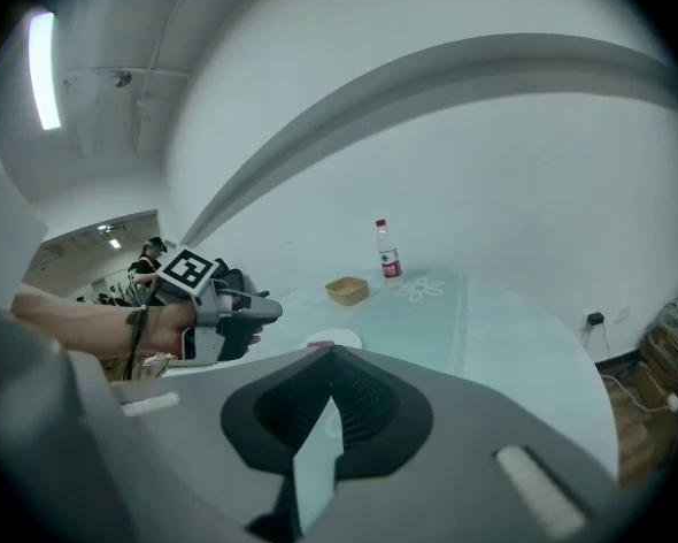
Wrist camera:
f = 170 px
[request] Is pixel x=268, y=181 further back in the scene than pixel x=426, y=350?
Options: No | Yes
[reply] Yes
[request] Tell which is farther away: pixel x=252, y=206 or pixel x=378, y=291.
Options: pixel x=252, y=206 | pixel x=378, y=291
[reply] pixel x=252, y=206
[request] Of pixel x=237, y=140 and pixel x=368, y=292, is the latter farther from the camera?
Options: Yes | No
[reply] No
